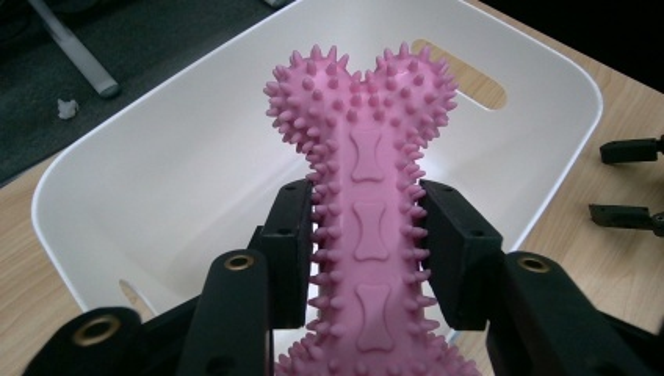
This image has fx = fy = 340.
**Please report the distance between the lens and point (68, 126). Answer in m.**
Estimated at 1.147 m.

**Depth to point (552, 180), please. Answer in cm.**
Point (552, 180) sits about 16.7 cm away.

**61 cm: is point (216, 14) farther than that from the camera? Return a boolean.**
true

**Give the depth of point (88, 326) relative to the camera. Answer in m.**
Depth: 0.053 m.

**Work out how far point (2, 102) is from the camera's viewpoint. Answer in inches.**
It's about 46.8 in away.

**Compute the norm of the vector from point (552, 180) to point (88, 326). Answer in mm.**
~188 mm

